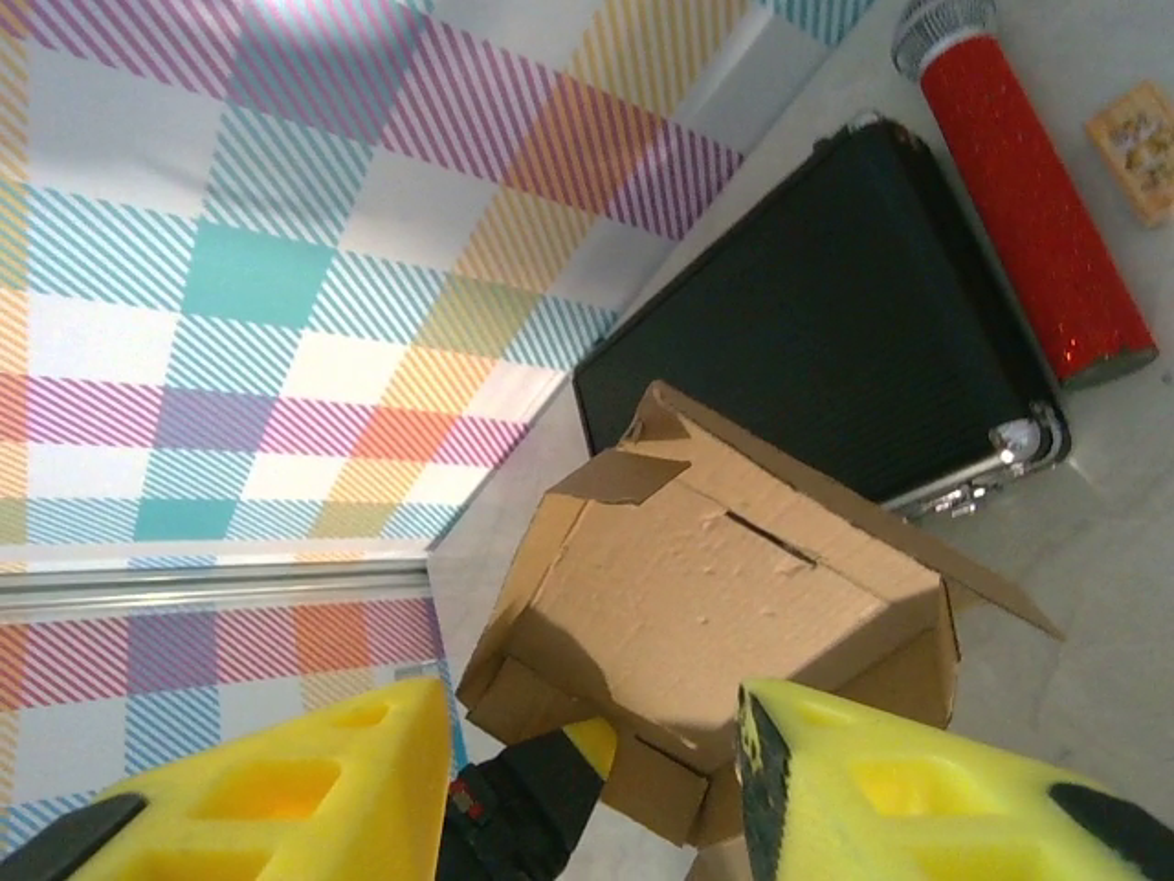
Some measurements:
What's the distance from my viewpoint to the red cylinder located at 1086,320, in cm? 31.7 cm.
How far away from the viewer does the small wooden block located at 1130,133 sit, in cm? 32.6 cm.
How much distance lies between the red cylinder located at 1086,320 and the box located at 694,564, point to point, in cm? 20.6 cm.
